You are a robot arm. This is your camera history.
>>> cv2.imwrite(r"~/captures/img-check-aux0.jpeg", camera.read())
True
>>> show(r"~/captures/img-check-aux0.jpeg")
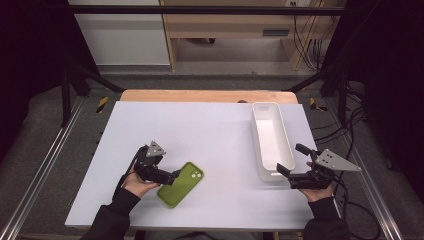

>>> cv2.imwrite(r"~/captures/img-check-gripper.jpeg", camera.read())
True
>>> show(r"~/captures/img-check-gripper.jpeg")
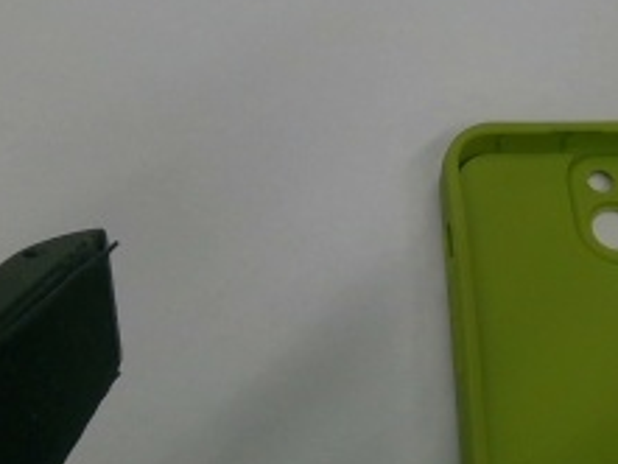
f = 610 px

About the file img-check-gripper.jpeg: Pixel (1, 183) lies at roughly 7.3 inches from the camera.
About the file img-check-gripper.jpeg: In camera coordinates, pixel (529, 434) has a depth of 5.7 inches.
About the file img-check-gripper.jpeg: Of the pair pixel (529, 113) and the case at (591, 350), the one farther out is pixel (529, 113).
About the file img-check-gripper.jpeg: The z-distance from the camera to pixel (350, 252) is 6.6 inches.
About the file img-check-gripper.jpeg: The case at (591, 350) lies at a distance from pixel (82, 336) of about 4.9 inches.
